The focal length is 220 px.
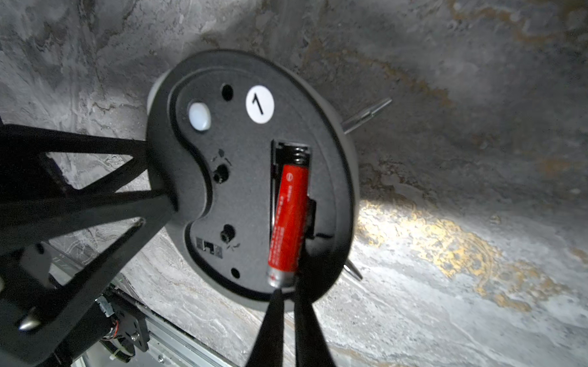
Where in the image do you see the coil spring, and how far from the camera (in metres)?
(298, 155), 0.090 metres

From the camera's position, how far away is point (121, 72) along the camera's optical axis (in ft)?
0.64

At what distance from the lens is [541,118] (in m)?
0.09

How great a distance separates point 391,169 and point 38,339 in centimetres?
17.8

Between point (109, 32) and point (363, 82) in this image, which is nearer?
point (363, 82)

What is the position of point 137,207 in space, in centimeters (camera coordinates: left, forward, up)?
(8.2, 11.5, -1.2)

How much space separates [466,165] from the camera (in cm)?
10.5

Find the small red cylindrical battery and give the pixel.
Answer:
(289,219)

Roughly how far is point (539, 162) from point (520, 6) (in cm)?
5.8

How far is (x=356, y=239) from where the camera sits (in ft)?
0.46

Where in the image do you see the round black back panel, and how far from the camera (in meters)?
(238, 189), 0.107 meters

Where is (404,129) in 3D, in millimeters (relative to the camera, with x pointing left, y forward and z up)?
(-56, 111, 26)

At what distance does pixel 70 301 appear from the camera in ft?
0.34

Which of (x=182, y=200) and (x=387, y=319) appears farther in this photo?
(x=387, y=319)

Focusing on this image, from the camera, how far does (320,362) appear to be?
0.201 feet

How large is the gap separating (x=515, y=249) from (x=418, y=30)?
10.6 cm

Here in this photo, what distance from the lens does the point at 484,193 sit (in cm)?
10.5

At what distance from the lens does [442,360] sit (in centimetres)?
14.0

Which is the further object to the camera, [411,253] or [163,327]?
[163,327]
